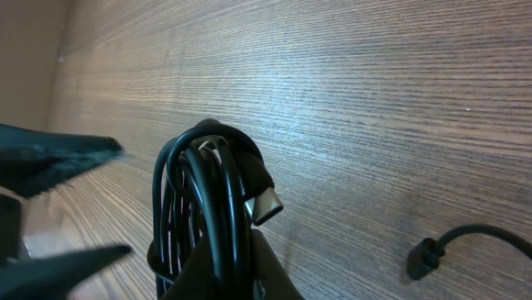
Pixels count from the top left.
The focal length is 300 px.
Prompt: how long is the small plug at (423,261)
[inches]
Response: 0.8 in

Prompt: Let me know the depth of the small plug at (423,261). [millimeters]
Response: 151 mm

